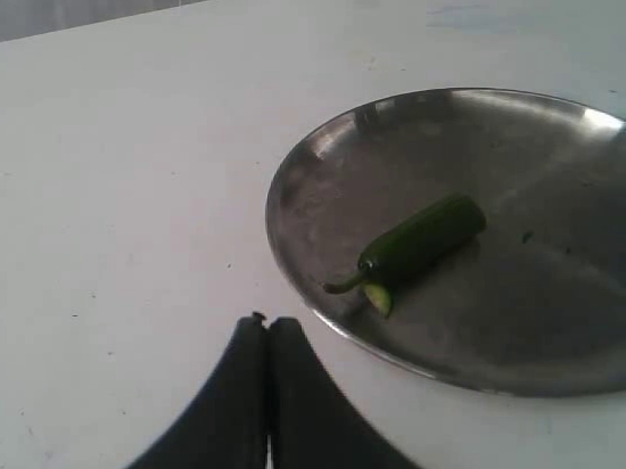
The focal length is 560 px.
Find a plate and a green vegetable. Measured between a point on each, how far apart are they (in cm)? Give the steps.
Plate: pixel (518, 314), depth ~ 28.2 cm
Green vegetable: pixel (406, 251), depth ~ 29.9 cm
Difference across the image ~ 5.9 cm
Depth difference = 29.9 - 28.2 = 1.7 cm
Distance = sqrt(difference across the image**2 + depth difference**2) = sqrt(5.9**2 + 1.7**2) = 6.1 cm
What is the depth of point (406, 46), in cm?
55.6
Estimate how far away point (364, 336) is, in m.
0.28
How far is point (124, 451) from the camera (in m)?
0.25
